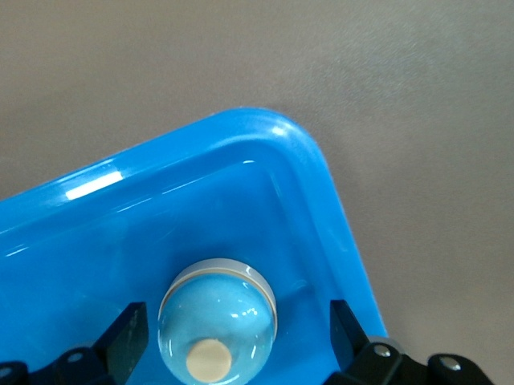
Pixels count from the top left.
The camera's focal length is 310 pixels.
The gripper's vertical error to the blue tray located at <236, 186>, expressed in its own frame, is 0.063 m up.
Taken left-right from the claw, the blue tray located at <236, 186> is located 0.001 m left.
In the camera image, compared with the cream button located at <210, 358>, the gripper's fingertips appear higher.
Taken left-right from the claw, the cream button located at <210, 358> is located 0.010 m left.
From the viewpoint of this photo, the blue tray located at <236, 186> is 0.166 m away.
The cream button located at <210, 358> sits 0.132 m from the camera.
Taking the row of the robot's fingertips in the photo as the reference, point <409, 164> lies above it.
